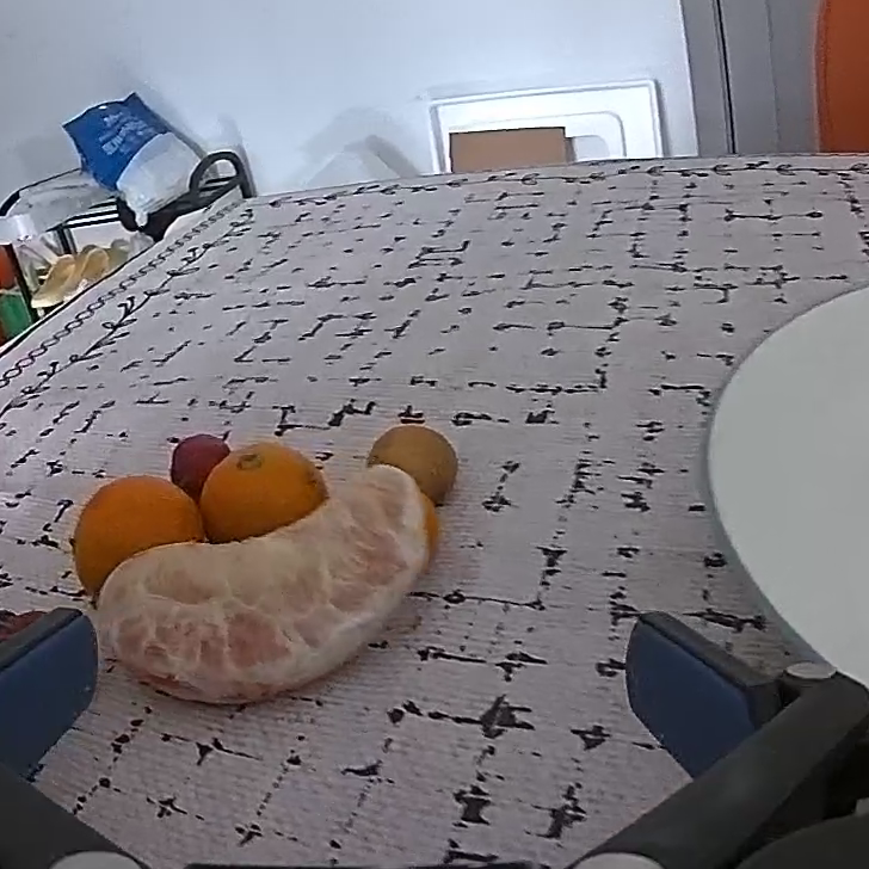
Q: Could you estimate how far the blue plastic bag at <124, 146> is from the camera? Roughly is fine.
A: Its depth is about 188 cm.
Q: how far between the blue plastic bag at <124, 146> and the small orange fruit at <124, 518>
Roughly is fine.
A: Best guess: 181 cm.
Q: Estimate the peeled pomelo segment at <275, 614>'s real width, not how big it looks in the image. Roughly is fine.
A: 4 cm
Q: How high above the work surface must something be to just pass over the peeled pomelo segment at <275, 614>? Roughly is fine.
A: Its top is 3 cm up.
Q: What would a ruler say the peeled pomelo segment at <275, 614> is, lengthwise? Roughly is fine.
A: Approximately 8 cm.
